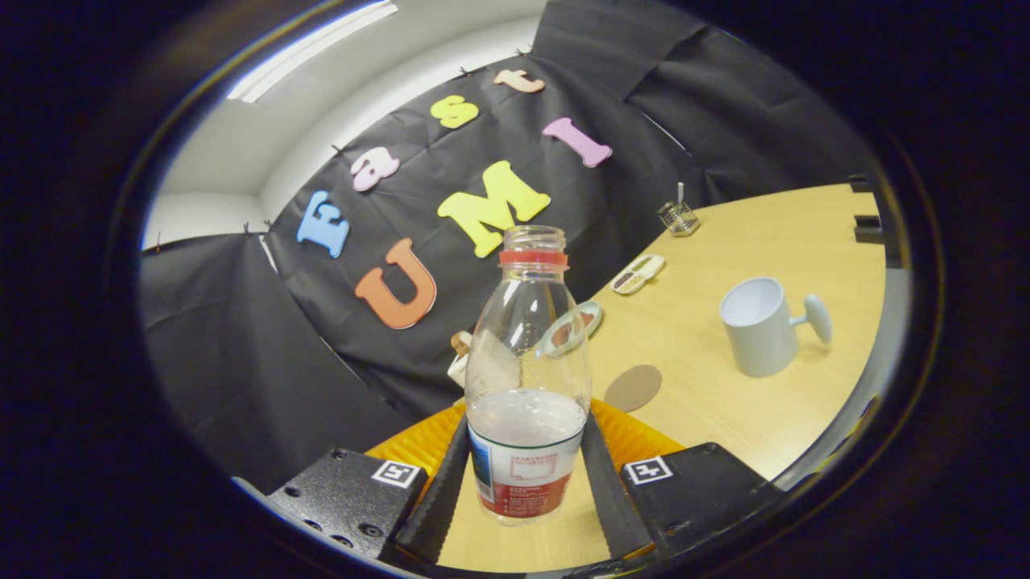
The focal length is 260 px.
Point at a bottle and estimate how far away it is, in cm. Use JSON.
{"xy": [527, 375], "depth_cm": 9.7}
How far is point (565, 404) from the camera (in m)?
0.098
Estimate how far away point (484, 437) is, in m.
0.096
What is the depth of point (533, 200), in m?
0.875
